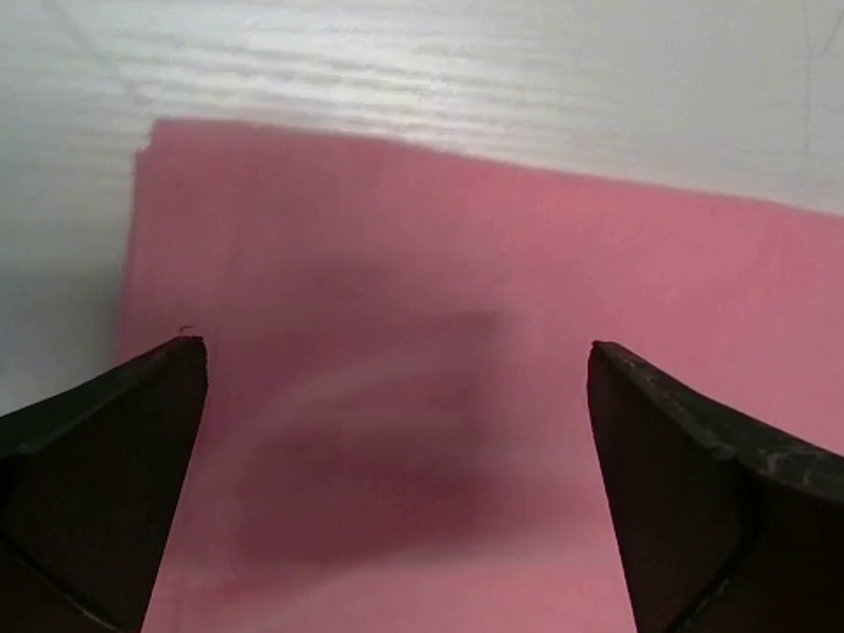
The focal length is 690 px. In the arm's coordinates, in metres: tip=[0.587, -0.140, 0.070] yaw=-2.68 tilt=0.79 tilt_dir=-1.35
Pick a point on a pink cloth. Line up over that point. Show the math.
Pink cloth: pixel (393, 520)
Spot straight below the gripper: (365, 321)
Gap right in the picture: about 0.007 m
Gap up in the picture: about -0.059 m
Picture right, in the arm's axes = (cos(yaw), sin(yaw)) = (cos(-2.68), sin(-2.68)) = (-0.895, -0.445)
Picture up, in the arm's axes = (-sin(yaw), cos(yaw)) = (0.445, -0.895)
Move = gap right * picture right + gap up * picture up = 0.007 * (-0.895, -0.445) + (-0.059) * (0.445, -0.895) = (-0.033, 0.050) m
New position = tip + move = (0.587, -0.140) + (-0.033, 0.050) = (0.554, -0.090) m
Distance to move = sqrt((-0.033)^2 + 0.050^2) = 0.060 m
Already lined up (within 0.02 m)? 0.060 >= 0.02, so no
